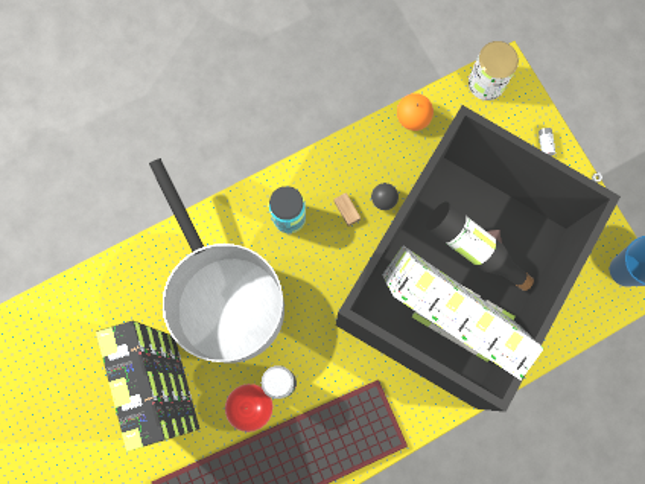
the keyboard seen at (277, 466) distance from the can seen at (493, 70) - 0.81 m
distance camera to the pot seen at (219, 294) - 1.34 m
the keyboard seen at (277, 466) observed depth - 1.27 m
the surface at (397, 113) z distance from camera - 1.37 m
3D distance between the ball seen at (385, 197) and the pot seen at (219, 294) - 0.35 m
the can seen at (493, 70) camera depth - 1.32 m
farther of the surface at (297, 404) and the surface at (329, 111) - the surface at (329, 111)
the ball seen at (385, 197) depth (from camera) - 1.33 m
